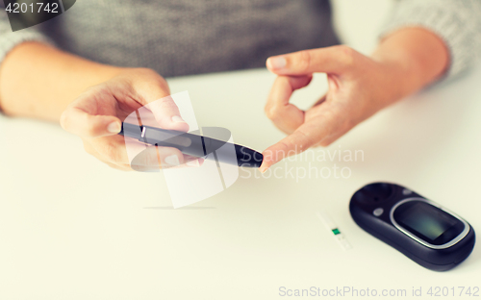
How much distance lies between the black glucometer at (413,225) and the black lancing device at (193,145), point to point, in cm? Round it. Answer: 15 centimetres
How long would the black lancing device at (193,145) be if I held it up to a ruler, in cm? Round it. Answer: 9 centimetres
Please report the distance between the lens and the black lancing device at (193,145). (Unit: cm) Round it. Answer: 30 centimetres
